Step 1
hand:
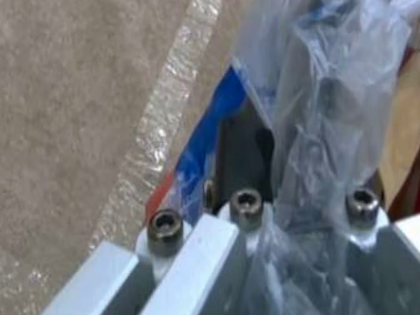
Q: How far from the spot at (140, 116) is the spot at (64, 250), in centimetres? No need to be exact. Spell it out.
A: fourteen centimetres
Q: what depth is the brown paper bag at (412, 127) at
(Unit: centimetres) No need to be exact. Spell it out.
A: sixteen centimetres
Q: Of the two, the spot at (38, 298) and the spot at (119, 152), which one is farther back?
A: the spot at (119, 152)
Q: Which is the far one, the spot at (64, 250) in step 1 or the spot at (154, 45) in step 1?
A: the spot at (154, 45) in step 1
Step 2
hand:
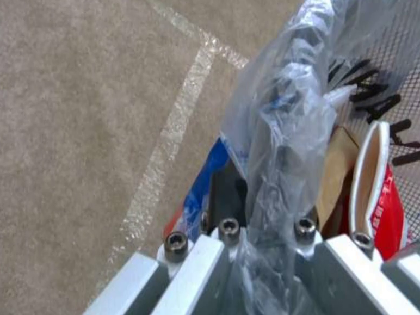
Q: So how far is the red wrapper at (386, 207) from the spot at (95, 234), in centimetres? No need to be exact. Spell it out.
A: forty centimetres
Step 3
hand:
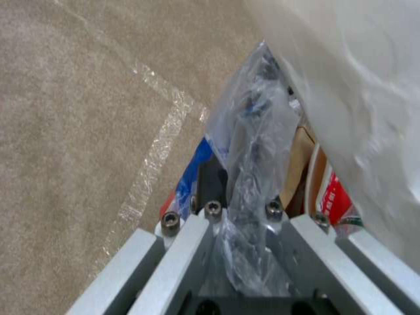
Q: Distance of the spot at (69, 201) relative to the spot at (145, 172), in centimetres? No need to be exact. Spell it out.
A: fifteen centimetres
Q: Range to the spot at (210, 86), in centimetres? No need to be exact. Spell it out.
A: sixty-four centimetres
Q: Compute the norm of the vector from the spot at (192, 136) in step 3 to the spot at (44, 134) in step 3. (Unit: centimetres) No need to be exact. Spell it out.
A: thirty-one centimetres
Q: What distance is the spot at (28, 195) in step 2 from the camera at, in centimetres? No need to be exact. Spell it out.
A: forty-two centimetres
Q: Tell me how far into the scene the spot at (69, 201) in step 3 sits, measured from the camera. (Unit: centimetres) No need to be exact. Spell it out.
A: forty centimetres
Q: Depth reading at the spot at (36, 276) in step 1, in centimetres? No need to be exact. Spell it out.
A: forty centimetres
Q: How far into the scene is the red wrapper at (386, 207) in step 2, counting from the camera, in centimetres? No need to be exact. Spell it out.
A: fifteen centimetres
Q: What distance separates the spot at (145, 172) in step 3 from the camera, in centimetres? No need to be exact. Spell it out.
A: forty-seven centimetres
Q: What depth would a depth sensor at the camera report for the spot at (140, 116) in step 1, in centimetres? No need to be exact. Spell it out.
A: forty-nine centimetres
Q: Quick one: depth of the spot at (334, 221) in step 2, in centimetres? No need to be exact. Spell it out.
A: fifteen centimetres
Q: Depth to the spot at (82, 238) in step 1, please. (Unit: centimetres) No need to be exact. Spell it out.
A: forty-three centimetres
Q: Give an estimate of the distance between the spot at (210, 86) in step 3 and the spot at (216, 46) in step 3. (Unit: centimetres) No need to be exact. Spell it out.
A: fifteen centimetres
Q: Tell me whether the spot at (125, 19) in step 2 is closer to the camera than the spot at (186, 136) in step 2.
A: no
